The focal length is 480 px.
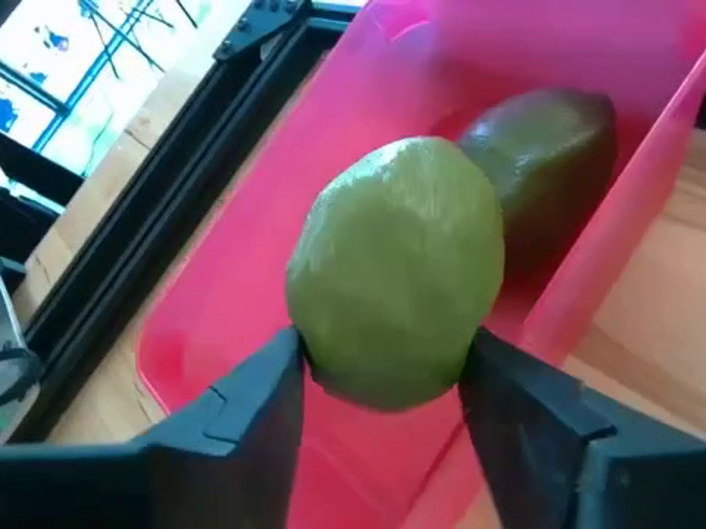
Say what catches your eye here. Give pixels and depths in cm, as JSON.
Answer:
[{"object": "light green roundish fruit", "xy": [397, 287], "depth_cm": 9.0}, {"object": "open pink bin", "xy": [233, 318], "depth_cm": 18.9}, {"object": "darker green fruit", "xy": [549, 147], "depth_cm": 14.4}]

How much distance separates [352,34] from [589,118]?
99mm

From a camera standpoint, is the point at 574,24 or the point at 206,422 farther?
the point at 574,24

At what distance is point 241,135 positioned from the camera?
1.003 ft

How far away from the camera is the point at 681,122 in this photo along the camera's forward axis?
5.14 inches

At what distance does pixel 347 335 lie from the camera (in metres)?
0.093

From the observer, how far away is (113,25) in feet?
9.450

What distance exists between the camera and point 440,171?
0.307 ft

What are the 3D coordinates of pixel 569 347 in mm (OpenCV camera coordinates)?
(73, 28, 160)

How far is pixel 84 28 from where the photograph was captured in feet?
9.439

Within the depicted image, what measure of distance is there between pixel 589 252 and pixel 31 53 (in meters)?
3.592

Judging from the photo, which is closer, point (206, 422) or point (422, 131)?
point (206, 422)

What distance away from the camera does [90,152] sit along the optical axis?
2569 mm

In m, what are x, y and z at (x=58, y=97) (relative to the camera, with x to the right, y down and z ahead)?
(-1.867, -1.056, 2.955)

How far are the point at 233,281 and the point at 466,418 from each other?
118mm

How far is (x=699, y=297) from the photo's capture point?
5.96 inches

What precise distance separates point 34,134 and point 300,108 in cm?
353.6

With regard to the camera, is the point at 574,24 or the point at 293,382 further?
the point at 574,24
